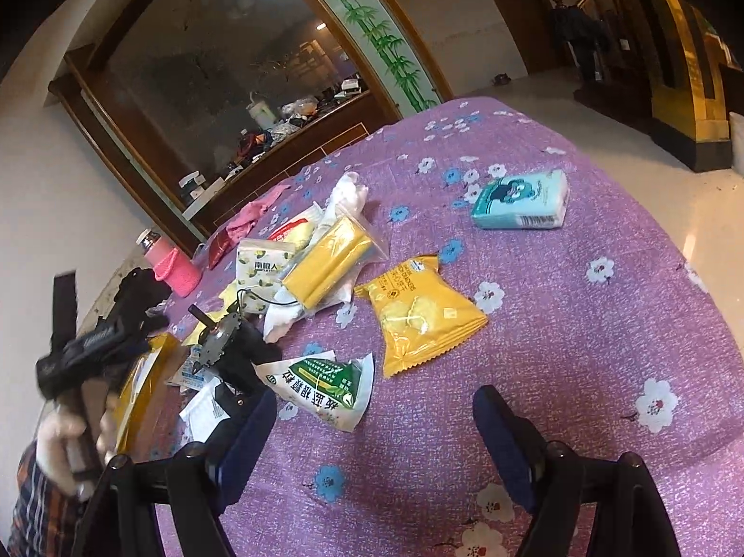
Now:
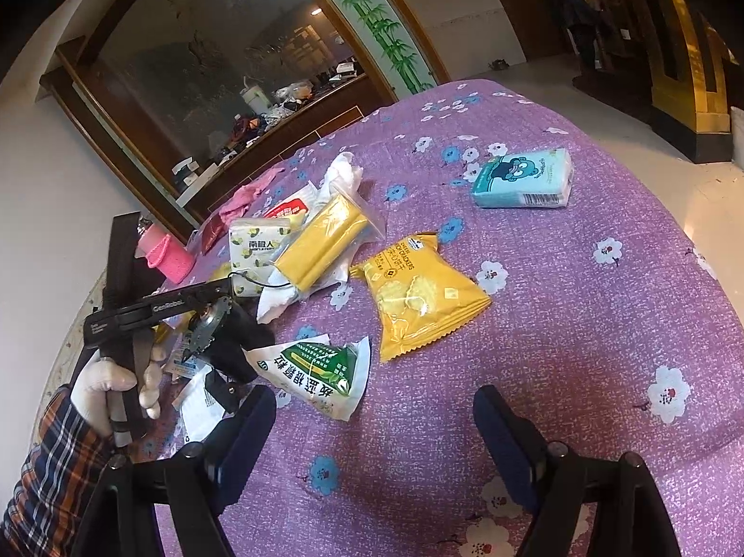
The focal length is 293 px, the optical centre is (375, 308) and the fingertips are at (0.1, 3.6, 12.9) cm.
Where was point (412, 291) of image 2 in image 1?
[413, 311]
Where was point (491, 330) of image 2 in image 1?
[488, 347]
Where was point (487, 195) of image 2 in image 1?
[486, 217]
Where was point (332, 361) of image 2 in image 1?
[338, 376]
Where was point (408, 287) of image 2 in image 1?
[410, 307]
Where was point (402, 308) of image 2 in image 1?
[404, 327]
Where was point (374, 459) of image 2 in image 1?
[376, 468]
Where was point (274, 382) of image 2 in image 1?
[282, 395]
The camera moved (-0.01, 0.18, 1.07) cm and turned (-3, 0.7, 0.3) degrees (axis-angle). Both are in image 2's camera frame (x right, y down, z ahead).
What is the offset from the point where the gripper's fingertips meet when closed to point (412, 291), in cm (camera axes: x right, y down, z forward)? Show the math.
Same point in image 1: (413, 311)
Lens distortion: small
With the camera's turn undone = (413, 311) rotated by (3, -0.7, -0.3) degrees = (409, 295)
Shift in y = 295 − 291 = 4 px, too small to triangulate
Depth by eye ≈ 15.9 cm
Right of the camera = (x − centre x) × depth ÷ focal length = (412 − 375) × 15.9 ÷ 293 = 2.0 cm
Down from the camera = (y − centre y) × depth ÷ focal length = (291 − 308) × 15.9 ÷ 293 = -0.9 cm
Offset = (right, down, depth) − fingertips = (2.0, -0.9, 15.9) − (0.1, 3.6, 12.9) = (1.9, -4.5, 3.0) cm
Would closing now pinch that exact spot? no
